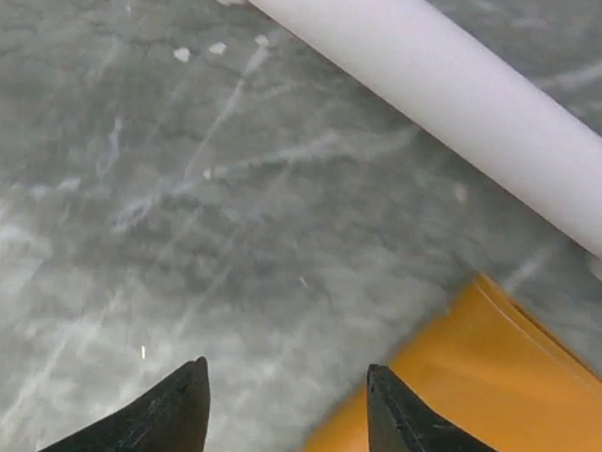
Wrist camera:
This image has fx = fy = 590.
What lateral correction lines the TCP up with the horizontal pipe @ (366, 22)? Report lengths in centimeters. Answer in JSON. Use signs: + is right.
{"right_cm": 2.0}
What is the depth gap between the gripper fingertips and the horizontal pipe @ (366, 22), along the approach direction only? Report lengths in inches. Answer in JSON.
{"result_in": 2.4}
